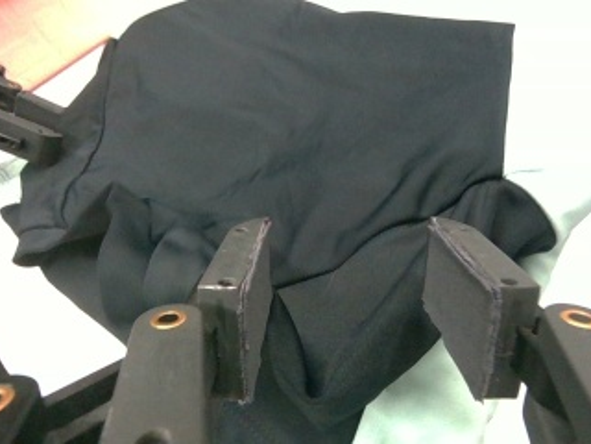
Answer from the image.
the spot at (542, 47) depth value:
23.7 centimeters
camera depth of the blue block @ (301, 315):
blue block not visible
